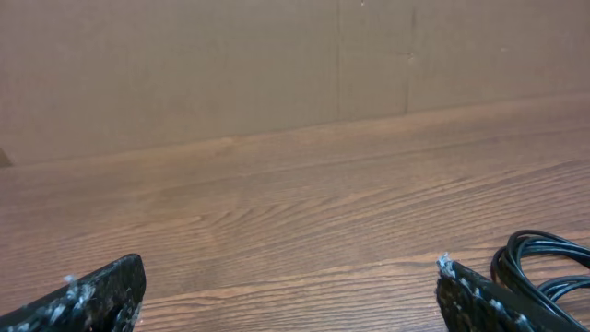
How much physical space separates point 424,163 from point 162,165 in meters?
0.45

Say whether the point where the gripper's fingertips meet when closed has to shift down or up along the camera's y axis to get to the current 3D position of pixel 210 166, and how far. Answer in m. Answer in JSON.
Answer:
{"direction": "up", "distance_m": 0.034}

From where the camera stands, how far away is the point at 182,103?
1.929ft

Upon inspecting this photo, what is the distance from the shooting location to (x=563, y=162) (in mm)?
429

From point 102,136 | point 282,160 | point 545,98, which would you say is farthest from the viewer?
point 545,98

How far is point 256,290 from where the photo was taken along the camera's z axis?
0.29m

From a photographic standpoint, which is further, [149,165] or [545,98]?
[545,98]

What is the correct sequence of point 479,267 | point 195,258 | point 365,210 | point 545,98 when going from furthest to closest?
point 545,98
point 365,210
point 195,258
point 479,267

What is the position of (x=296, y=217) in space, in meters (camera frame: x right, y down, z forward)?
(0.001, 0.064, 0.383)

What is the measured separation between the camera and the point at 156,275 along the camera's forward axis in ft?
1.05

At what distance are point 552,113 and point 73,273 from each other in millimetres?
818

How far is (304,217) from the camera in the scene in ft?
1.25

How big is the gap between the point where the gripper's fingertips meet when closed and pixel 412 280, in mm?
233

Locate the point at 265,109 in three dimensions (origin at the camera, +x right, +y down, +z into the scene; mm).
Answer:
(-61, -117, 613)

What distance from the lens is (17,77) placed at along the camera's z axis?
533 mm

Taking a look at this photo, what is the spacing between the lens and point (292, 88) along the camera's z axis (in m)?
0.60

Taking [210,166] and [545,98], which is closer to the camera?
[210,166]

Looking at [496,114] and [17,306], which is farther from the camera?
[496,114]

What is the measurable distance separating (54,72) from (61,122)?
0.10 meters

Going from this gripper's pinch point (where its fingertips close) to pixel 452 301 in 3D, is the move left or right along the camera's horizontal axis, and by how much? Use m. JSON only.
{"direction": "right", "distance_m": 0.047}

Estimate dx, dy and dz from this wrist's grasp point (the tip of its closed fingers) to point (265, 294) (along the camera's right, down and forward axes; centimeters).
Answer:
(-2.9, 9.0, 19.3)

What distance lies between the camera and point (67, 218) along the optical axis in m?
0.43

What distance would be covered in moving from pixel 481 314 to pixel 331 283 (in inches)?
9.07

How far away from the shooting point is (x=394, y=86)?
0.62 metres

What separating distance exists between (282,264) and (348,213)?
0.363 ft

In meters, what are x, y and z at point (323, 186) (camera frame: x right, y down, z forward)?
(0.039, 0.029, 0.437)

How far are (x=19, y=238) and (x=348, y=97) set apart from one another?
58.3 centimetres
